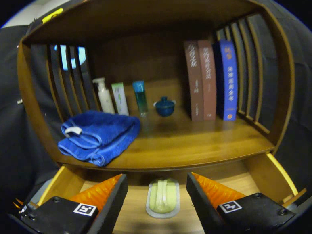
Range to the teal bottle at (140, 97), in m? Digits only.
0.443
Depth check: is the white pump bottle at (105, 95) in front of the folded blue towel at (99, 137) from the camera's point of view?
no
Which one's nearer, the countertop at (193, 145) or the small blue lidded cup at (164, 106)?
countertop
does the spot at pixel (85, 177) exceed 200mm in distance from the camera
yes
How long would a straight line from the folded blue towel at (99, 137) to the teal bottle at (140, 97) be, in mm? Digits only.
236
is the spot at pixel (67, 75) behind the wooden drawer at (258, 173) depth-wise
yes
